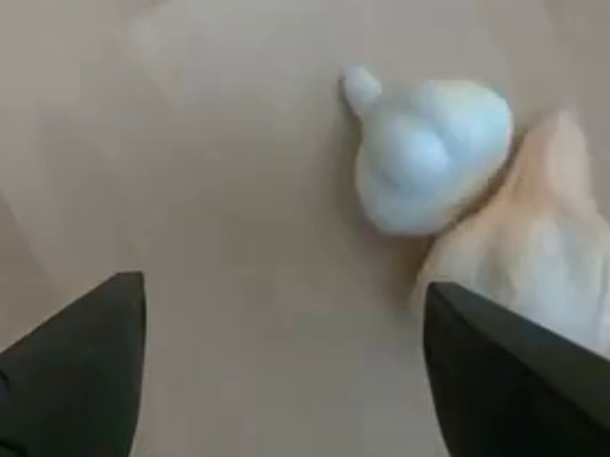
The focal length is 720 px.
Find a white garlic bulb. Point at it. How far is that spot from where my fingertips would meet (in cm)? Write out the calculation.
Where the fingertips would meet: pixel (293, 304), depth ≈ 10.9 cm
White garlic bulb: pixel (427, 151), depth ≈ 14.5 cm
Forward = object depth - fingertip depth = 14.5 - 10.9 = 3.6 cm
Right of the fingertips ≈ 3.0 cm
Down from the fingertips ≈ -2.5 cm
Total distance = √(forward² + right² + down²) = √(3.6² + 3.0² + (-2.5)²) = 5.3 cm
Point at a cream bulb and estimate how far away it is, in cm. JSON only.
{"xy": [544, 256], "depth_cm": 14.0}
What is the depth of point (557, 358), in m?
0.078
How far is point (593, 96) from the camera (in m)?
0.175
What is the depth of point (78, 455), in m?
0.072
